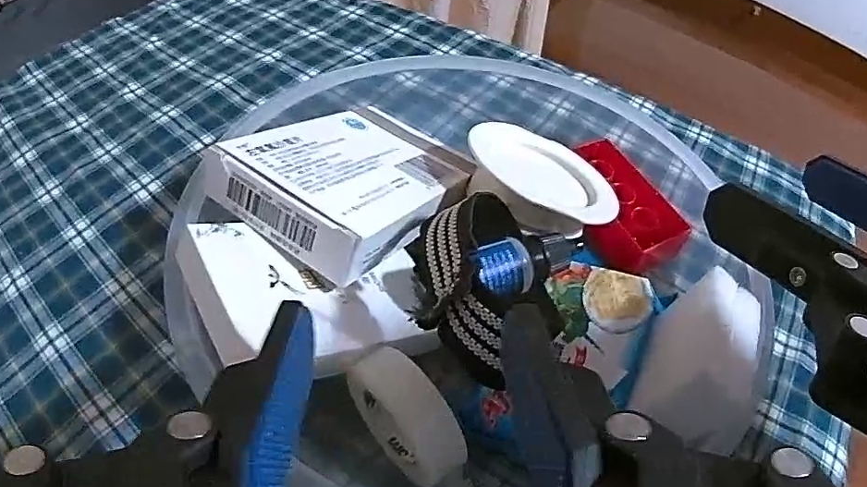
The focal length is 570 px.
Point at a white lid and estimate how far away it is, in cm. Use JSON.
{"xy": [542, 172], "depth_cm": 20.7}
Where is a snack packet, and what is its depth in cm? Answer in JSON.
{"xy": [606, 301], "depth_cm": 18.8}
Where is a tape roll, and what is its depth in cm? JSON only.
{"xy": [403, 412], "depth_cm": 14.3}
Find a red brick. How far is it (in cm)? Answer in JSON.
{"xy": [634, 209], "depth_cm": 22.4}
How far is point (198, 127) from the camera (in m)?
0.28
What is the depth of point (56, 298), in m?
0.20
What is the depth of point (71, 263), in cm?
20.8
